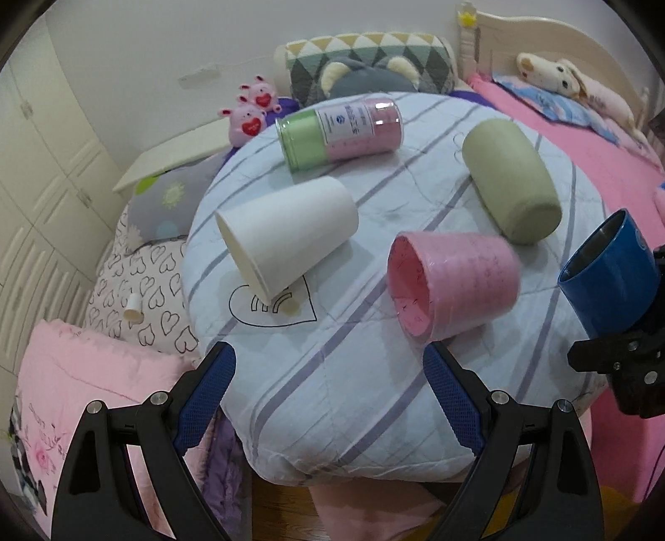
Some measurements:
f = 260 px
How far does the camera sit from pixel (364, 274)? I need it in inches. Roughly 7.5 inches
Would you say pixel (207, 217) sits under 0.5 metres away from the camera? Yes
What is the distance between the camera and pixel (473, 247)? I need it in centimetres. Roughly 12.8 centimetres
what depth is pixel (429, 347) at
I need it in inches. Roughly 4.2 inches
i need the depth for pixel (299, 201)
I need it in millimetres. Roughly 164 millimetres
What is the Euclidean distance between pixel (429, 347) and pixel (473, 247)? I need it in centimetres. Roughly 6.2 centimetres
